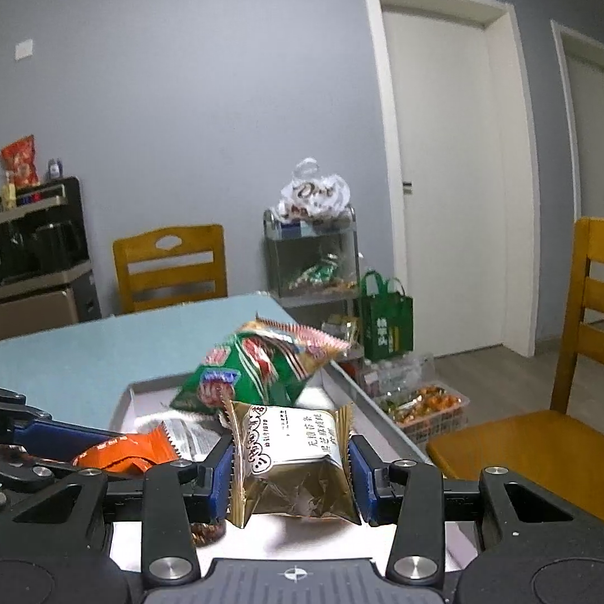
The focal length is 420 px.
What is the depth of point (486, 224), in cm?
205.2
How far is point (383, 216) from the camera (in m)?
1.767
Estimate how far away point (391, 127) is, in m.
1.634
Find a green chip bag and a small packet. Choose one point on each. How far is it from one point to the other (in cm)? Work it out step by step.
Green chip bag: at (265, 362), depth ≈ 32.0 cm
Small packet: at (290, 457), depth ≈ 13.8 cm
Gap in the image plane ≈ 3.4 cm
Depth gap = 32.0 - 13.8 = 18.2 cm
Total distance = √(gap in the image plane² + depth gap²) = √(3.4² + 18.2²) = 18.5 cm
